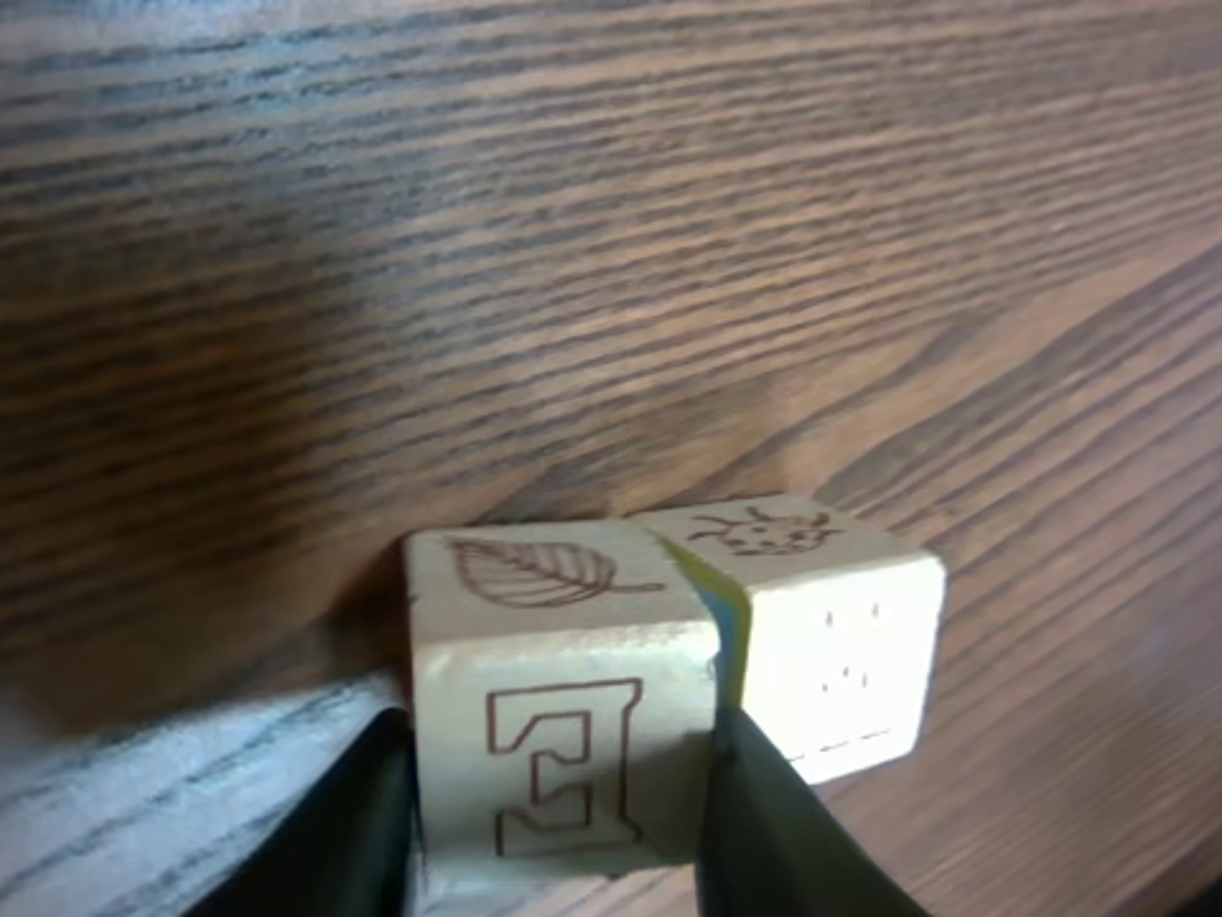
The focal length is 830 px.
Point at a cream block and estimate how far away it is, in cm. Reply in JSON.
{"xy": [563, 638], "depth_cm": 8.1}
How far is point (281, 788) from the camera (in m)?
0.107
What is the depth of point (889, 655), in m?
0.104
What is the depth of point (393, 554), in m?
0.104
